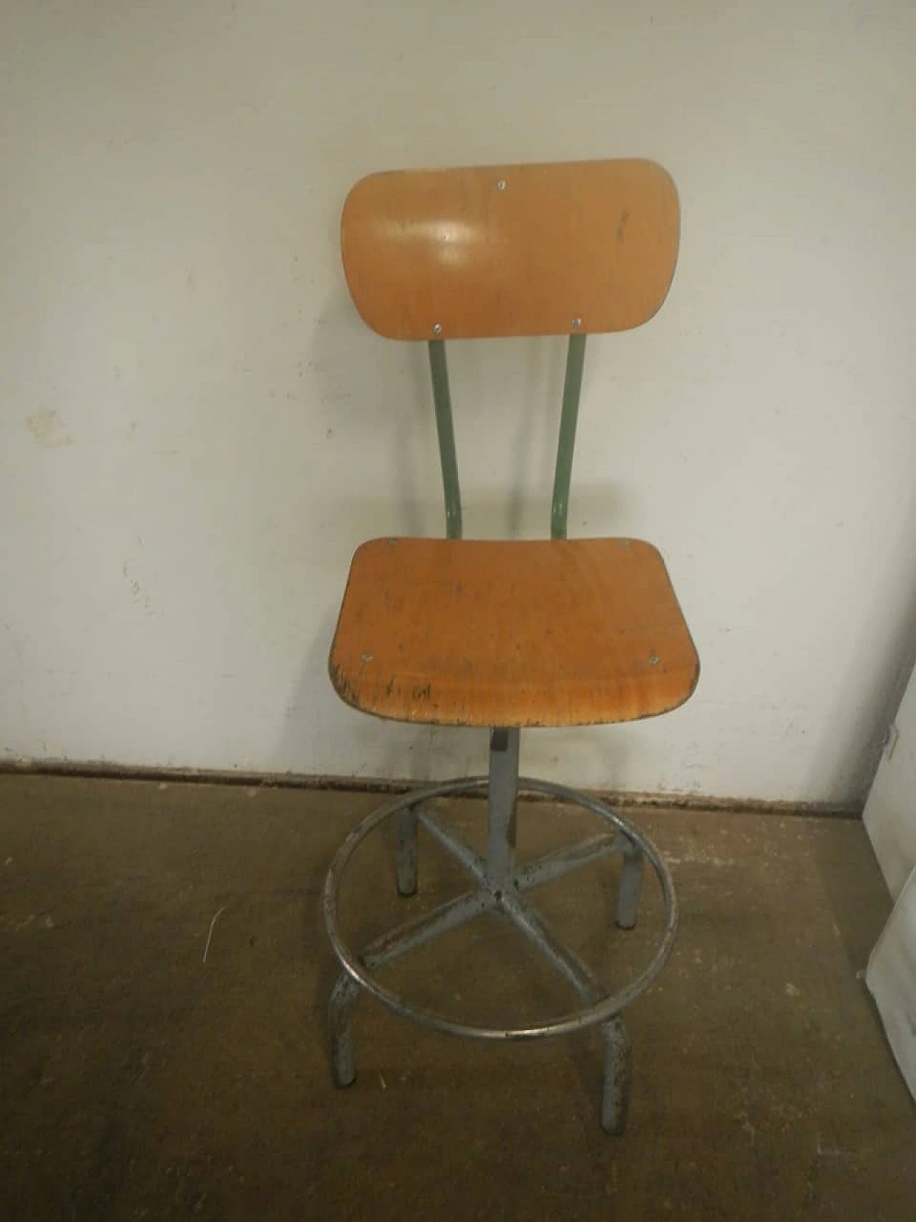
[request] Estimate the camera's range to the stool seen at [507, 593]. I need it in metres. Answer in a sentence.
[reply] The camera is separated from the stool seen at [507, 593] by 1.204 metres.
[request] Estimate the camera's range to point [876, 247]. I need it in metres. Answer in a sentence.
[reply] The camera is separated from point [876, 247] by 1.286 metres.
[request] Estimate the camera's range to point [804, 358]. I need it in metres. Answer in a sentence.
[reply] The camera is separated from point [804, 358] by 1.365 metres.
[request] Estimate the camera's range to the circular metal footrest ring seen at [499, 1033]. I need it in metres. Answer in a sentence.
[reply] The camera is separated from the circular metal footrest ring seen at [499, 1033] by 1.222 metres.
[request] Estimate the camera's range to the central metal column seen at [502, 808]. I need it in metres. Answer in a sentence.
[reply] The camera is separated from the central metal column seen at [502, 808] by 1.327 metres.
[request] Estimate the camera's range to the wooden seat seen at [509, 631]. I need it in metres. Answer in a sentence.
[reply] The camera is separated from the wooden seat seen at [509, 631] by 1.140 metres.
